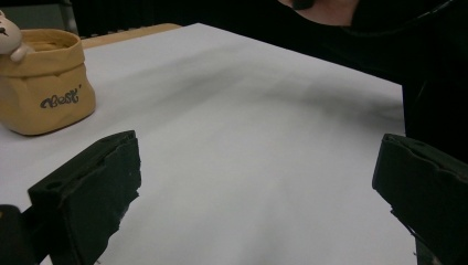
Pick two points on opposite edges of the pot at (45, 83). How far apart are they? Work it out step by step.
Physical size ≈ 10.5 cm
Opposite edges: (48, 29), (48, 133)
Apparent size = 133 - 29 = 104 px
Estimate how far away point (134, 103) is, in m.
0.292
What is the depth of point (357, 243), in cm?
18.2
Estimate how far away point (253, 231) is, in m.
0.178
